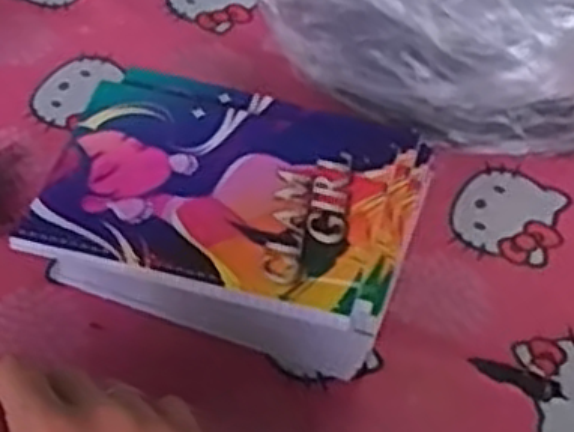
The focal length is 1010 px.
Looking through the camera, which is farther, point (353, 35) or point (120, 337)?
point (353, 35)

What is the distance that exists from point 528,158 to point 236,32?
0.25 m

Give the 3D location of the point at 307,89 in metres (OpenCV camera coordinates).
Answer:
(0.014, -0.094, 0.773)

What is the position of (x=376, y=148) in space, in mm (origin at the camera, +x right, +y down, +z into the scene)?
(54, -41, 636)

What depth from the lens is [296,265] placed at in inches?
22.42

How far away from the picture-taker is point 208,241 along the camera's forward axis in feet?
1.91

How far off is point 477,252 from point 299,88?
18.8 centimetres

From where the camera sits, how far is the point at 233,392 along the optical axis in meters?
0.60

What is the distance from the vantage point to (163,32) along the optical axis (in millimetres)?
830

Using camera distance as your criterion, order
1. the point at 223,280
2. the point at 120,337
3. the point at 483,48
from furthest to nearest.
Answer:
the point at 483,48, the point at 120,337, the point at 223,280

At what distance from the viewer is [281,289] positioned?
55.7 cm

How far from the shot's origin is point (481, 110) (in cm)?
71.8

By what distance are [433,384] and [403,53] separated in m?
0.23

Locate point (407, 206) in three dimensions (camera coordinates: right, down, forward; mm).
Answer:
(73, -5, 627)

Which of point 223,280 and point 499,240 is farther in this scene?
point 499,240

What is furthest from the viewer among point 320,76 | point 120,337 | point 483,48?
point 320,76

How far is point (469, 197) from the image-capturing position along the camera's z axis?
719 mm

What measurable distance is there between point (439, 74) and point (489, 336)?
18.3 cm

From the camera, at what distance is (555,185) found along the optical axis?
731 mm

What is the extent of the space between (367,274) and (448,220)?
145 mm

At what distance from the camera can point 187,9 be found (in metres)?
0.85

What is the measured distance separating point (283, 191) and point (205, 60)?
22.9cm
